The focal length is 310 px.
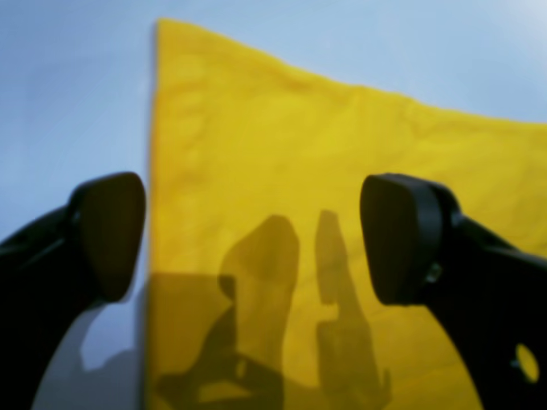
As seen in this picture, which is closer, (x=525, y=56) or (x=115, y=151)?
(x=115, y=151)

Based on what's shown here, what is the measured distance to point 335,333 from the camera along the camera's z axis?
0.497 ft

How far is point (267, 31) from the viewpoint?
159mm

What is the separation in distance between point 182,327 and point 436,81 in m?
0.213

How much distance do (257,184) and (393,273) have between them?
8.0cm

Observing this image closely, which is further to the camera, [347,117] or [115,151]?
[347,117]

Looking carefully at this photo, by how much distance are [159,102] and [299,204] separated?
0.079 m

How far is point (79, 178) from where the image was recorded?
112 millimetres

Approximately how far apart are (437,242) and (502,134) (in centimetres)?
22.1

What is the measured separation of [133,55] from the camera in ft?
0.421

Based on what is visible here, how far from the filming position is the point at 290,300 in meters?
0.144

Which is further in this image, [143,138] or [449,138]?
[449,138]

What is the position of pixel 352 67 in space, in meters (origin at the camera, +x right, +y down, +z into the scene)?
(0.045, -0.079, 0.180)

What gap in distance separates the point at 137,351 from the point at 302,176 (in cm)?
10.4

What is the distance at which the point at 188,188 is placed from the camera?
131 millimetres

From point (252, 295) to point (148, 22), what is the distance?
128mm

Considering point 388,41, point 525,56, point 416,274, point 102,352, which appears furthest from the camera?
point 525,56

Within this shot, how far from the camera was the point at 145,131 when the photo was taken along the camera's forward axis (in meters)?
0.126

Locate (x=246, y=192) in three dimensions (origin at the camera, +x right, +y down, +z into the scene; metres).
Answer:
(-0.013, -0.006, 0.141)

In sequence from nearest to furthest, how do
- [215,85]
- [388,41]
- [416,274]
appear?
[416,274] → [215,85] → [388,41]

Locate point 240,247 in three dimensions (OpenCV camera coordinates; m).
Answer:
(-0.015, 0.019, 0.136)

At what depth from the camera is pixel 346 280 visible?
15.8 cm

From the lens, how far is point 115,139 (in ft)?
0.394
